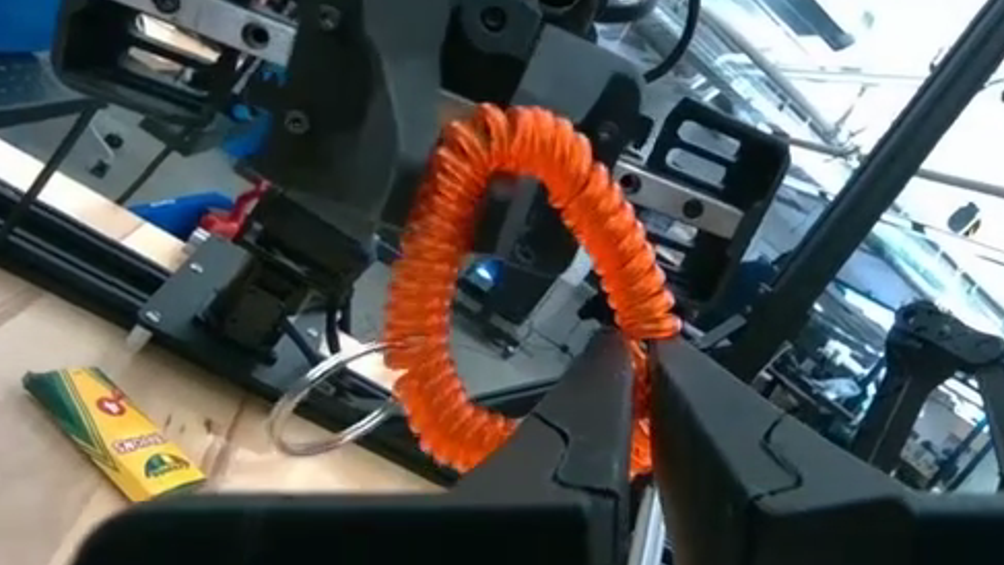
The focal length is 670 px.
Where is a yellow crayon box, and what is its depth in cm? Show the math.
Location: (126, 444)
Endpoints: (88, 454), (135, 408)
Apparent size = sqrt((135 - 88)^2 + (454 - 408)^2) = 66 px
True size ≈ 3.4 cm
Distance = focal length * true size / apparent size = 670 * 3.4 / 66 = 34.5 cm
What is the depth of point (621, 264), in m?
0.101
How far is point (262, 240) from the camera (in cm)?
47.6
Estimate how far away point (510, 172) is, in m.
0.101
